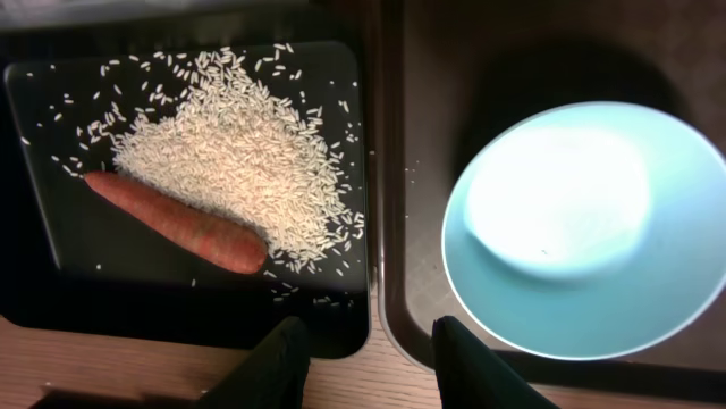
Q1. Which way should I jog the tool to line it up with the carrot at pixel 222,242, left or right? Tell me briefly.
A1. Left, that's it.

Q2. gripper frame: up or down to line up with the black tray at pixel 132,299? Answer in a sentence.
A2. In the gripper's own frame, the vertical direction toward the black tray at pixel 132,299 is down.

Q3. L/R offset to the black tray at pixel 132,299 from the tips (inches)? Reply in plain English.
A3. 7.0 inches to the left to line up with the black tray at pixel 132,299.

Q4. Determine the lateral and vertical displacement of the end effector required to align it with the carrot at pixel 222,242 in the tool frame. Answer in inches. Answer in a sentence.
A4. The in-plane displacement from the gripper axis to the carrot at pixel 222,242 amounts to 3.4 inches to the left and 1.8 inches down.

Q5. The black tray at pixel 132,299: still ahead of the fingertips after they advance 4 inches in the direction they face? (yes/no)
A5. Yes

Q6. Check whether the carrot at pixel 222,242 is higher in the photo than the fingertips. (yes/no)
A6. Yes.

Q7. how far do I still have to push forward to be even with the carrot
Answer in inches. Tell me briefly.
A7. Approximately 4.6 inches.

